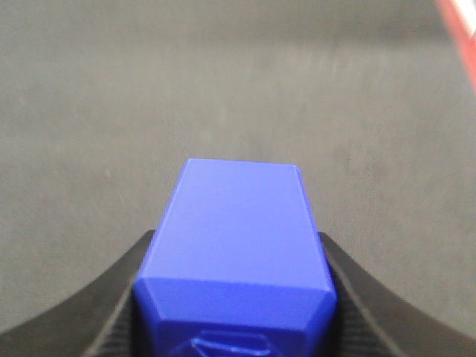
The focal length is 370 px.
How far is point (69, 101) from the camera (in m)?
0.50
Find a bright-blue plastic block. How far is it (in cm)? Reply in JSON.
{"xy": [233, 282], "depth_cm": 8.4}
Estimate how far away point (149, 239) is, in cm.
10.9
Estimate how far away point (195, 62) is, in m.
0.55
